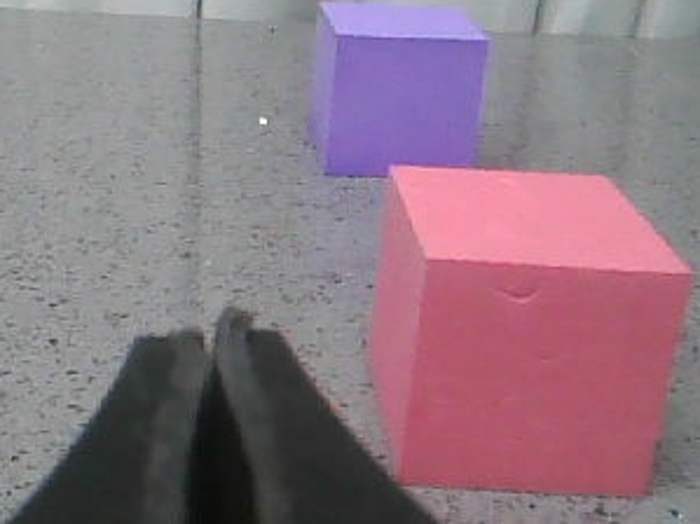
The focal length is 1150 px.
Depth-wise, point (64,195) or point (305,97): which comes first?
Point (64,195)
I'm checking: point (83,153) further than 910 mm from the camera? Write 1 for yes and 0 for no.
0
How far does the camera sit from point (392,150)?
473 mm
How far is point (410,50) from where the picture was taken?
455 mm
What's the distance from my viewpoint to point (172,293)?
363 mm
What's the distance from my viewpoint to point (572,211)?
296 mm
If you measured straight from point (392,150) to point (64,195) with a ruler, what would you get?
135 mm
